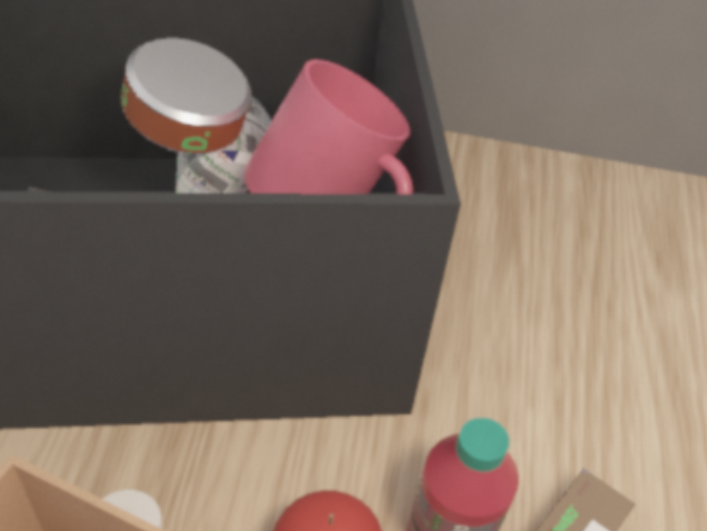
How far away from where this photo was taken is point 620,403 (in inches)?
27.25

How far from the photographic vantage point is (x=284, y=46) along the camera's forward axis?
0.766 metres

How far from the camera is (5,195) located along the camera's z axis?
48.4 centimetres

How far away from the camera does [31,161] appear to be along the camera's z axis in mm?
825

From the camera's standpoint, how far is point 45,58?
757 mm

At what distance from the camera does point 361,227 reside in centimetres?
51.7

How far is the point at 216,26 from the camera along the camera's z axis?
74.8cm
